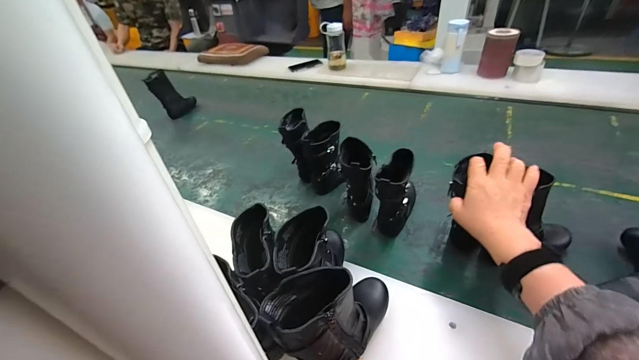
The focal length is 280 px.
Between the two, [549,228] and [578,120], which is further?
[578,120]

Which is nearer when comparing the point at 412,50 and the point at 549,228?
the point at 549,228

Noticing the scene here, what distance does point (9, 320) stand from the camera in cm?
5.7

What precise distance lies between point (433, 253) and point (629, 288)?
0.943 feet

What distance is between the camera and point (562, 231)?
50.7 centimetres

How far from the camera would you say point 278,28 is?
211.3cm

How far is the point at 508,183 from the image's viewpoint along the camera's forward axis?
38.3 cm

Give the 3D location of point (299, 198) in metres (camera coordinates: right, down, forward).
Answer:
(-0.052, 0.047, 0.713)

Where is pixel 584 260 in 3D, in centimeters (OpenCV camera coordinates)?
(48.1, 14.7, 50.5)

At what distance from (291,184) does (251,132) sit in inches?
14.27

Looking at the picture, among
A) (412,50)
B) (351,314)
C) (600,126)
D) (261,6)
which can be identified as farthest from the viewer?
(261,6)

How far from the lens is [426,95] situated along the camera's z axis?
3.622ft

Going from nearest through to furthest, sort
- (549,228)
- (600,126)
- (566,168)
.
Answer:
(549,228), (566,168), (600,126)

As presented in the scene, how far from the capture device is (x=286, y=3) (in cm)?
191.7

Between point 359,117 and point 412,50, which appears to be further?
point 412,50

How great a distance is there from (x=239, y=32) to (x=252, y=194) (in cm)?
186.0

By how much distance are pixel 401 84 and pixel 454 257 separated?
83.6 centimetres

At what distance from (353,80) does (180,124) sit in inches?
30.43

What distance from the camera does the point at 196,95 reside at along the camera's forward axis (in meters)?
1.343

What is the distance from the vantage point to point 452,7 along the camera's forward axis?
3.680 ft

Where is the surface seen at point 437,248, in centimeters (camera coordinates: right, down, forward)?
(24.3, 14.0, 57.1)

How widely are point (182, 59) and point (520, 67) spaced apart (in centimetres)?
179.0

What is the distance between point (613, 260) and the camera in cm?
49.8
